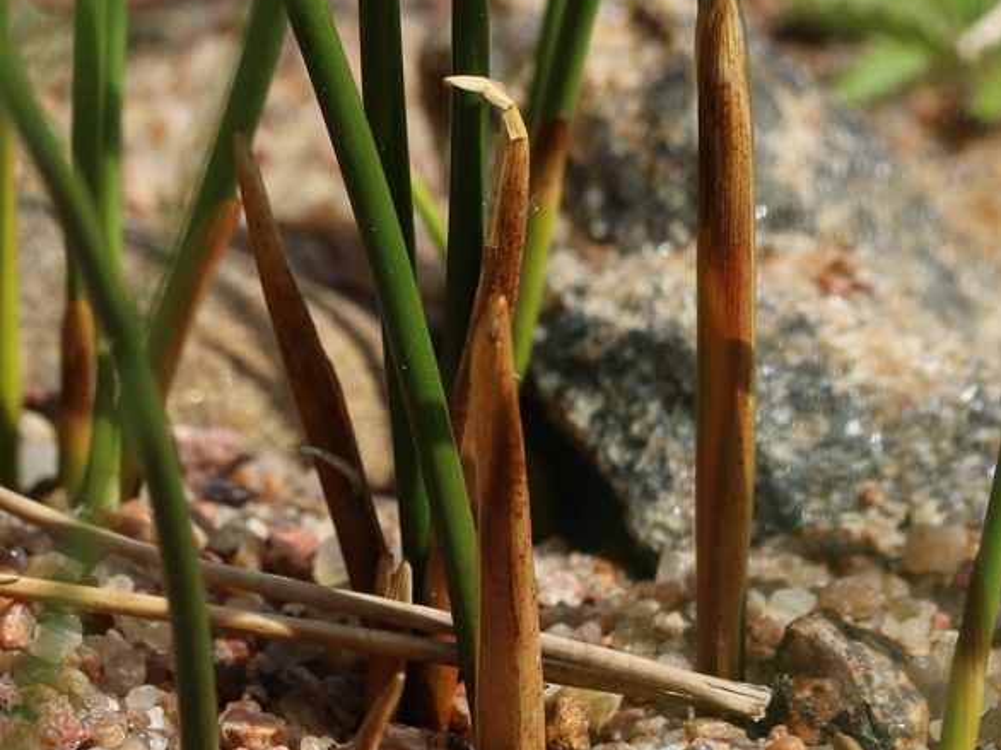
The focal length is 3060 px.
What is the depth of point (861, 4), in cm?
30.1
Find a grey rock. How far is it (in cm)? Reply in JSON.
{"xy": [825, 301], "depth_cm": 23.1}
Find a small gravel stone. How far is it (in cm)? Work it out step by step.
Pixel: (849, 685)
Endpoints: (783, 643), (924, 738)
Size in pixels = √((924 − 783)² + (738 − 643)²) = 170 px
Actual size ≈ 1.1 cm
Depth = focal length × actual size / size in pixels = 3060 × 1.1 / 170 = 19.8 cm
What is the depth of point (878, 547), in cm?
21.3
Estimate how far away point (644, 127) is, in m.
0.242
